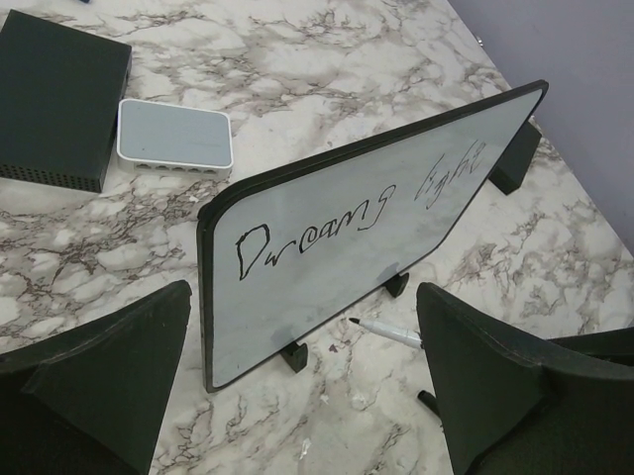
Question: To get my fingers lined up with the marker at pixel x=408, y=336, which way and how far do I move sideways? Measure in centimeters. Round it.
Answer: right: 6 centimeters

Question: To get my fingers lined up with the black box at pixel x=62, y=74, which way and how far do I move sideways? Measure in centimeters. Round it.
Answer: left: 22 centimeters

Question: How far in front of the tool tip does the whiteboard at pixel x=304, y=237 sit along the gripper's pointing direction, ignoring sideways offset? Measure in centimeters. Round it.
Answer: 6 centimeters

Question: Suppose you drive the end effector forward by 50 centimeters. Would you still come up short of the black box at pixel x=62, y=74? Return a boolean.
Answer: false

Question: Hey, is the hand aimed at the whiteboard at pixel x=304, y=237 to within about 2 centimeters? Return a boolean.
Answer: false

